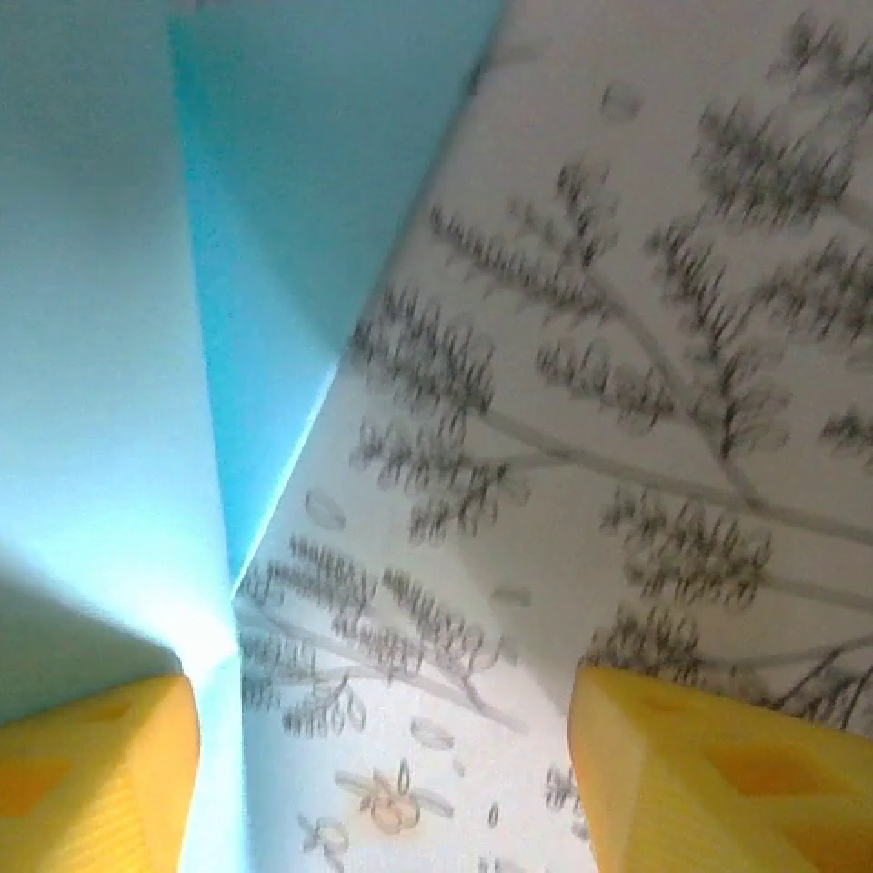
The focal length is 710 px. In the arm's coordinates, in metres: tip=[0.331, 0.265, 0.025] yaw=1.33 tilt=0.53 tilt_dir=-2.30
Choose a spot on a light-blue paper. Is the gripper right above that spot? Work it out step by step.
Light-blue paper: pixel (4, 455)
Going straight down, the gripper lands at: (420, 666)
Offset right in the image ≈ -0.041 m
Offset up in the image ≈ 0.034 m
Image right, in the arm's axes = (cos(yaw), sin(yaw)) = (cos(1.33), sin(1.33)) = (0.238, 0.971)
Image up, in the arm's axes = (-sin(yaw), cos(yaw)) = (-0.971, 0.238)
Move = offset right * image right + offset up * image up = -0.041 * (0.238, 0.971) + 0.034 * (-0.971, 0.238) = (-0.043, -0.032) m
Goal = tip + move = (0.331, 0.265) + (-0.043, -0.032) = (0.288, 0.233) m
Length of the move = sqrt((-0.043)^2 + (-0.032)^2) = 0.054 m
Lined up (within 0.02 m)? 0.054 >= 0.02, so no
